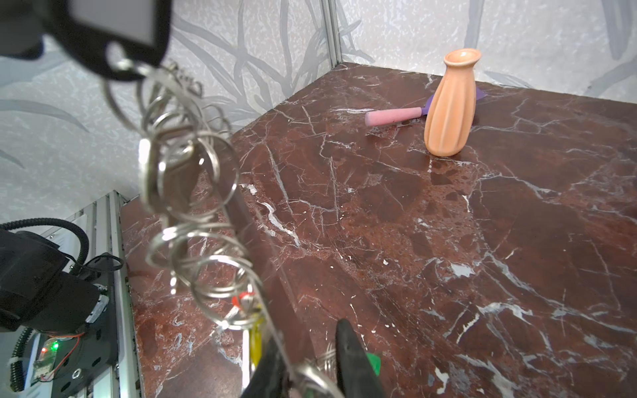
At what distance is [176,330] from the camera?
28.2cm

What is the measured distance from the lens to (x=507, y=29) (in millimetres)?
403

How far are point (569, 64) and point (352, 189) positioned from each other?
1.344 feet

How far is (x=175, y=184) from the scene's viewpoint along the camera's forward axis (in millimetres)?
65

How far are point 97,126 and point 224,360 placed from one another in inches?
21.16

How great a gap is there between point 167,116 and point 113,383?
35.2 centimetres

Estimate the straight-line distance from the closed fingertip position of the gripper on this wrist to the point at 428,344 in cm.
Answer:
17.8

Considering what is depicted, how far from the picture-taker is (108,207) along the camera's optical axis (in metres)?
0.507

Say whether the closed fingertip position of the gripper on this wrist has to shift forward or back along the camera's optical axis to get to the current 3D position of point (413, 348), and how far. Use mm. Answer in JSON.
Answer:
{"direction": "forward", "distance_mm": 117}

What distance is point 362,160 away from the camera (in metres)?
0.393

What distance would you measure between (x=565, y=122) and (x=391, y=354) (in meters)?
0.408

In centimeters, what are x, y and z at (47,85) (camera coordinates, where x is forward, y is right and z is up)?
(41.8, -49.0, 20.3)

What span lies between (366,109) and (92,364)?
22.95 inches

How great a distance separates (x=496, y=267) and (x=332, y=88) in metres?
0.518

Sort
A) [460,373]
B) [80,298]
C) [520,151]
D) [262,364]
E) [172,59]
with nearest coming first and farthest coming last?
[262,364]
[460,373]
[80,298]
[520,151]
[172,59]

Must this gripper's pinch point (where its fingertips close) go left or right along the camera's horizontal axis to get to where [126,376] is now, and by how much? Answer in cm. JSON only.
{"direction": "left", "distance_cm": 21.3}

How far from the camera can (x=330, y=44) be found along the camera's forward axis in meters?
0.706

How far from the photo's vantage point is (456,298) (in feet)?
0.747

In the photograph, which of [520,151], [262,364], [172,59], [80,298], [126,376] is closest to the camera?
[262,364]

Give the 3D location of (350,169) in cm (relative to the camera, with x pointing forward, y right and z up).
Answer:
(38.6, 6.8, 5.0)

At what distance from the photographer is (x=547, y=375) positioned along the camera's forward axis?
0.179m

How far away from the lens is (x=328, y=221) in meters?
0.328

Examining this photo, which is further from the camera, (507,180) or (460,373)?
(507,180)

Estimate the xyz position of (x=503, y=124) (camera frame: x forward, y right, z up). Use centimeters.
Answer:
(36.1, 31.2, 11.5)

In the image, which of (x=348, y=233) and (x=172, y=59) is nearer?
(x=348, y=233)

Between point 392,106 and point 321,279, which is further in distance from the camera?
point 392,106

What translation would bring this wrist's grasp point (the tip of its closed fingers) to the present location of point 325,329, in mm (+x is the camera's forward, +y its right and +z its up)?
(146, 18, -79)
